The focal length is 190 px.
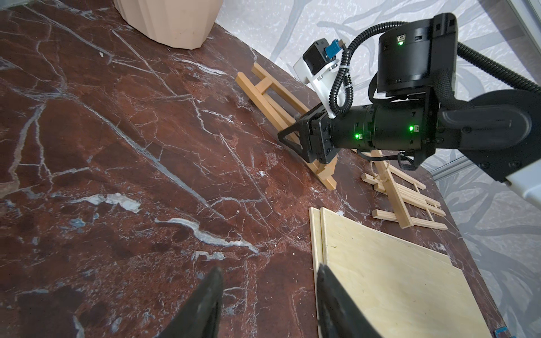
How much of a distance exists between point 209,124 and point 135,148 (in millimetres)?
110

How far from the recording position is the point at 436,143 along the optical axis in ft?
0.63

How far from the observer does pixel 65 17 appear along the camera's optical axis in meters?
0.27

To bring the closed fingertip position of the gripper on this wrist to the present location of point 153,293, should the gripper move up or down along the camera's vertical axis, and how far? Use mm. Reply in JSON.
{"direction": "down", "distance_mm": 59}

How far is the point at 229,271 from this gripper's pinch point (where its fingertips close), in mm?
145

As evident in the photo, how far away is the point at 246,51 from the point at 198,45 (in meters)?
0.15

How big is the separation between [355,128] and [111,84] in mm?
331

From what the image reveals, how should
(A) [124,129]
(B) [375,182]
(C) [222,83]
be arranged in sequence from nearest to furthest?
(A) [124,129] → (C) [222,83] → (B) [375,182]

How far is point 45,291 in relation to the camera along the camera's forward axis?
0.14 meters

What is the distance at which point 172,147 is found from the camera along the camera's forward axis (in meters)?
0.26

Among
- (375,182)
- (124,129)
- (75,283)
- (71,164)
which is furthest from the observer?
(375,182)

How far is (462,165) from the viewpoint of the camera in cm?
74.0

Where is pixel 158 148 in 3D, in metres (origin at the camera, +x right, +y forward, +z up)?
(-0.143, 0.245, 0.023)

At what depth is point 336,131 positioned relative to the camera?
271mm

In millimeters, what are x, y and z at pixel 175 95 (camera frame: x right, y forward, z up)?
(-148, 299, 107)

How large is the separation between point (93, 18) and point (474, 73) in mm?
888

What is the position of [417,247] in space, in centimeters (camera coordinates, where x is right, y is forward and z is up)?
(33.8, 43.3, -17.0)

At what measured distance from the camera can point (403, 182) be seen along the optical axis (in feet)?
1.93

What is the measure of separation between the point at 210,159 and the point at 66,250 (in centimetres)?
16.4

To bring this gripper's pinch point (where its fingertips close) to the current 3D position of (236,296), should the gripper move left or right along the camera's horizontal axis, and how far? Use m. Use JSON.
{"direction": "left", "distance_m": 0.036}

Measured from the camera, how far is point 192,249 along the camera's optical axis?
209 millimetres

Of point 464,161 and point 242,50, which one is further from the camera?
point 464,161

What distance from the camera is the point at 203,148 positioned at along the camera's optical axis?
0.916 ft

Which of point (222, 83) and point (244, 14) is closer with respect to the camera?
point (222, 83)

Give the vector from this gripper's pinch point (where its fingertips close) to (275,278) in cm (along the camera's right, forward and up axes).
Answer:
(0.8, 14.6, -8.1)

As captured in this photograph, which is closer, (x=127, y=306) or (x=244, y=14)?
(x=127, y=306)

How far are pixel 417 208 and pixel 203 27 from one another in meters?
0.68
